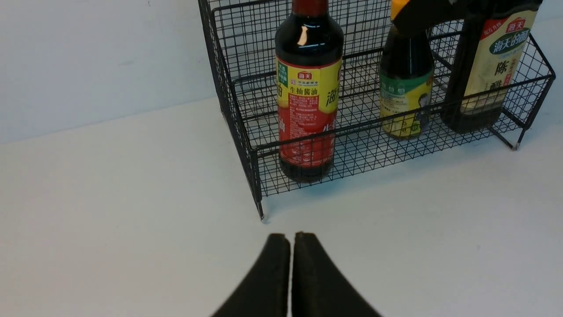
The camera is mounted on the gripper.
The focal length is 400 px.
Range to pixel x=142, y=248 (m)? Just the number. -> 0.446
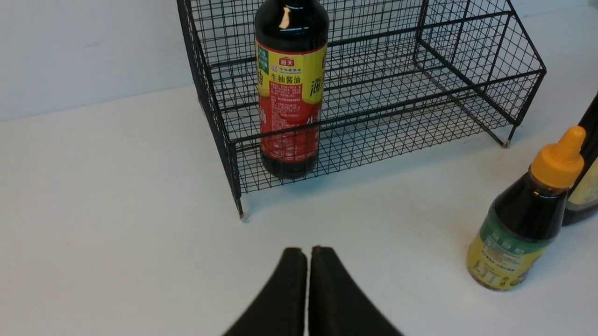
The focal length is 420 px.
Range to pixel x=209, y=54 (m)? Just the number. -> 0.600
